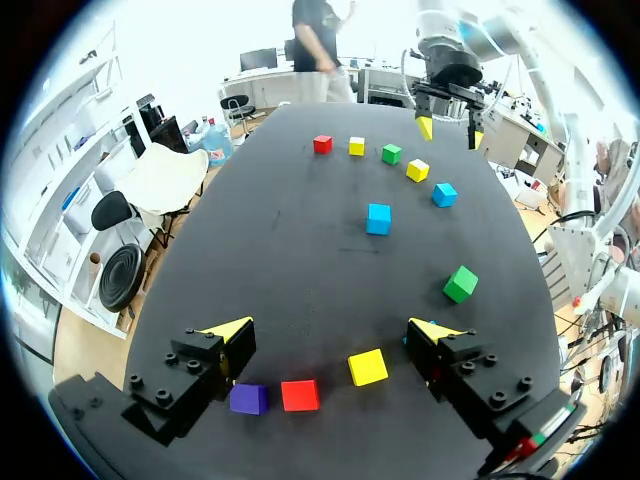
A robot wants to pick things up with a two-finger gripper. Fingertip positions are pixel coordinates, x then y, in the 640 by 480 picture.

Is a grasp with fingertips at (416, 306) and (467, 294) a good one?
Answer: No

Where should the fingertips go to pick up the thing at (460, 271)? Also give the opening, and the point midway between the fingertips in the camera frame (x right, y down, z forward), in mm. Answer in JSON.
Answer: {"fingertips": [[432, 293], [479, 283]], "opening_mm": 80, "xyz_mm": [165, 56, 232]}

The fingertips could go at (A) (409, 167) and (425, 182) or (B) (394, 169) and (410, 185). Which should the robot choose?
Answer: A

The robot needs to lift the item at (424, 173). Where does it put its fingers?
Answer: [[402, 169], [430, 179]]

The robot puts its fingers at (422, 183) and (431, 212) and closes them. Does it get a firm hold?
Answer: No

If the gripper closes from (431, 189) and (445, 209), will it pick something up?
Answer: Yes

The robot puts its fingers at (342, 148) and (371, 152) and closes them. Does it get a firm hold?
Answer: Yes

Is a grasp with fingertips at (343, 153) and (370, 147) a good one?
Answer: Yes

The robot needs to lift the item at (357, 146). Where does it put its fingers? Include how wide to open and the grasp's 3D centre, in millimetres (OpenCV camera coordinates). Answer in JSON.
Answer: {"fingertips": [[344, 149], [367, 150]], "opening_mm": 50, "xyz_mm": [58, -206, 423]}

